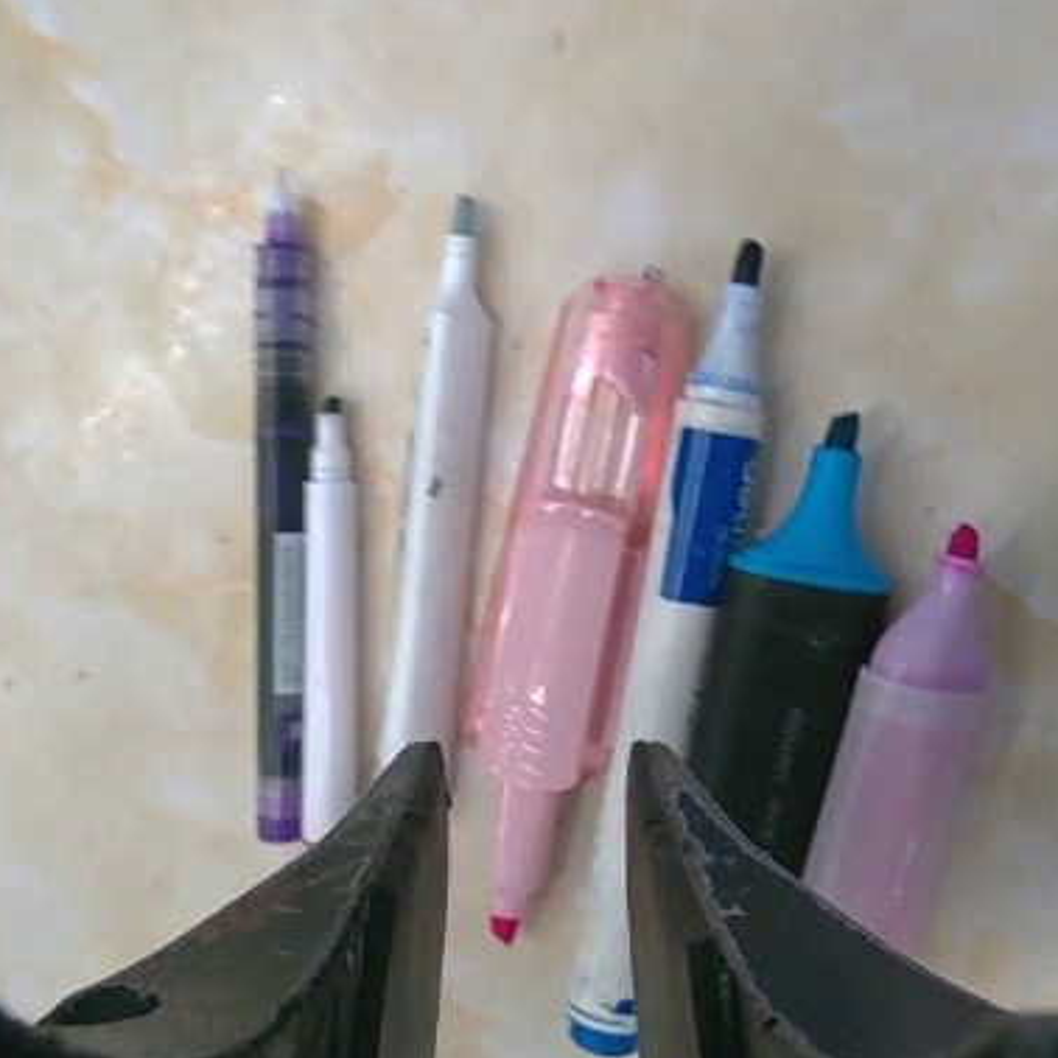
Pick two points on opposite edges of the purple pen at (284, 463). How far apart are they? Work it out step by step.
Real size ≈ 12.4 cm
Edges: (284, 174), (284, 841)
Size in pixels = 841 - 174 = 667 px
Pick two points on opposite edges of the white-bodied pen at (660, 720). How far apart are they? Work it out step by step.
Real size ≈ 13.9 cm
Edges: (594, 1054), (756, 245)
Size in pixels = sqrt((756 - 594)^2 + (1054 - 245)^2) = 825 px
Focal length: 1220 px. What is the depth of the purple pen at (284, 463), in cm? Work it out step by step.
Distance from the camera = focal length * real size / size in pixels = 1220 * 12.4 / 667 = 22.7 cm
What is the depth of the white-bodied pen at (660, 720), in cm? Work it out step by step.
Distance from the camera = focal length * real size / size in pixels = 1220 * 13.9 / 825 = 20.6 cm
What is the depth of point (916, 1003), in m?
0.074
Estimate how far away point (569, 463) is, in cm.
20.3
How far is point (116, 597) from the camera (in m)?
0.241
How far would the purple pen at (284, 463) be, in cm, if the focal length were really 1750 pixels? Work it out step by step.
Distance from the camera = focal length * real size / size in pixels = 1750 * 12.4 / 667 = 32.5 cm
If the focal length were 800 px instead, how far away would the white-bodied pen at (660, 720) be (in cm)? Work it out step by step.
Distance from the camera = focal length * real size / size in pixels = 800 * 13.9 / 825 = 13.5 cm
